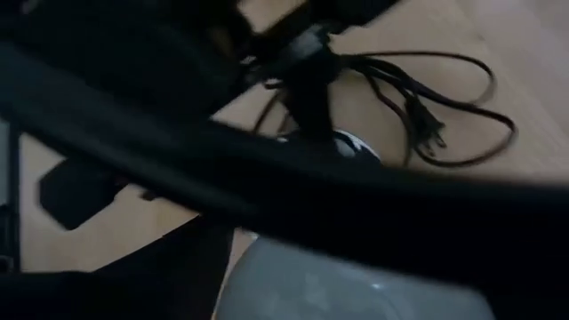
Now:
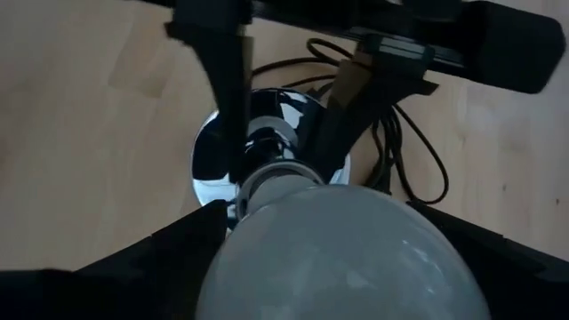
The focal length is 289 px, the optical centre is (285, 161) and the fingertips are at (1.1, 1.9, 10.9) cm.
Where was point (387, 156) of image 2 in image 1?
[408, 97]
